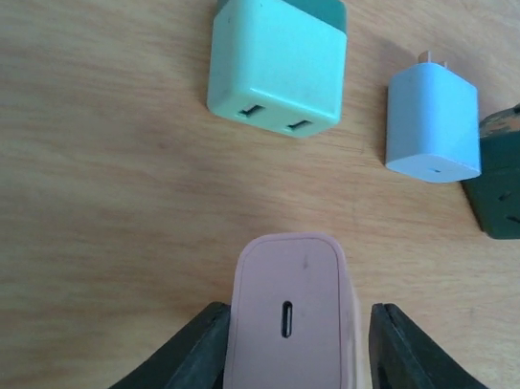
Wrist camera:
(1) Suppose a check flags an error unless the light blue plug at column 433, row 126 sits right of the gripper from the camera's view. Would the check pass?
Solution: Yes.
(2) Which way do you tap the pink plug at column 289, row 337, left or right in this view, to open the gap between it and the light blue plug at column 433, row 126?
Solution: Left.
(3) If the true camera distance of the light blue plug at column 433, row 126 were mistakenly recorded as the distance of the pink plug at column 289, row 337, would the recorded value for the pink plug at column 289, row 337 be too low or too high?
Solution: Too high.
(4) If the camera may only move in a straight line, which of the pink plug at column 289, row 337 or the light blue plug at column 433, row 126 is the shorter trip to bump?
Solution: The pink plug.
